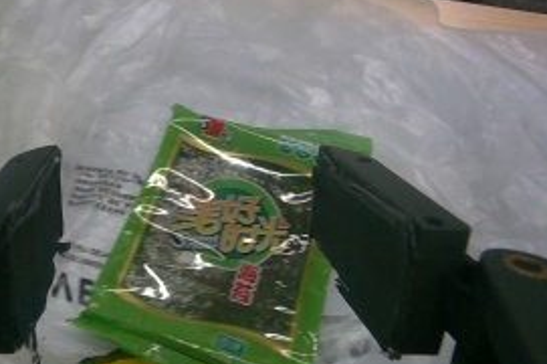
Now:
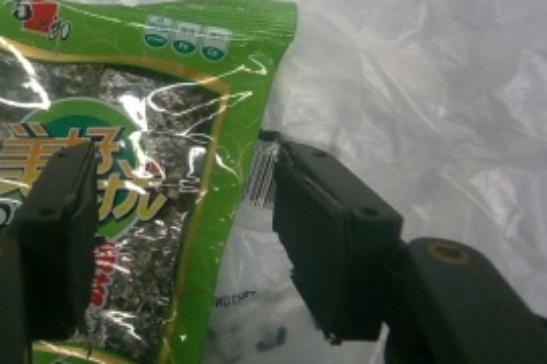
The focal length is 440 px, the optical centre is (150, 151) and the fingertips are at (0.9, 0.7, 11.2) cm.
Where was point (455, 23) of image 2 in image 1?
[473, 156]
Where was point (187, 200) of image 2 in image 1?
[304, 247]
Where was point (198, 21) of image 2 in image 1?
[311, 141]
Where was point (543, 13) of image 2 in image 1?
[524, 153]
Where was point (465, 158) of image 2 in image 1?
[484, 232]
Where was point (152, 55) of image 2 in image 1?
[282, 157]
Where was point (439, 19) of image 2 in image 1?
[463, 153]
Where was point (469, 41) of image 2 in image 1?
[482, 167]
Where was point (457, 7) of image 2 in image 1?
[473, 147]
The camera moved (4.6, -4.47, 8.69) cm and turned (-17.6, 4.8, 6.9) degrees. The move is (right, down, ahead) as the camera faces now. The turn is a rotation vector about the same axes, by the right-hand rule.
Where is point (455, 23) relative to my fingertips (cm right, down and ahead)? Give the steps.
In image 1: (473, 156)
Lens distortion: small
Without the rotation = (473, 156) rotated by (17.6, -4.8, -6.9) degrees = (426, -17)
Shift in y = -17 − 23 = -40 px
Pixels from centre = -17 − 151 = -168 px
Depth = (focal length × move down − pixels from centre × move ahead) / shift = (440 × (-4.47) − (-168) × 8.69) / (-40) = (-1966.8 − (-1459.92)) / (-40) = -506.88 / (-40) = 12.7 cm
Right of the camera = (x − centre x) × depth / focal length = (455 − 150) × 12.7 / 440 = 8.8 cm
Down from the camera = (y − centre y) × depth / focal length = (23 − 151) × 12.7 / 440 = -3.7 cm
Offset = (right, down, depth) − fingertips = (8.8, -3.7, 12.7) − (0.9, 0.7, 11.2) = (7.9, -4.4, 1.5) cm
Would closing now pinch that exact spot? no
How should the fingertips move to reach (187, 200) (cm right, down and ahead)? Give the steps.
In image 1: (304, 247)
Lens distortion: small
Without the rotation = (304, 247) rotated by (17.6, -4.8, -6.9) degrees = (264, 94)
Shift in y = 94 − 200 = -106 px
Pixels from centre = 94 − 151 = -57 px
Depth = (focal length × move down − pixels from centre × move ahead) / shift = (440 × (-4.47) − (-57) × 8.69) / (-106) = (-1966.8 − (-495.33)) / (-106) = -1471.47 / (-106) = 13.9 cm
Right of the camera = (x − centre x) × depth / focal length = (187 − 150) × 13.9 / 440 = 1.2 cm
Down from the camera = (y − centre y) × depth / focal length = (200 − 151) × 13.9 / 440 = 1.5 cm
Offset = (right, down, depth) − fingertips = (1.2, 1.5, 13.9) − (0.9, 0.7, 11.2) = (0.3, 0.8, 2.7) cm
Would closing now pinch that exact spot? no
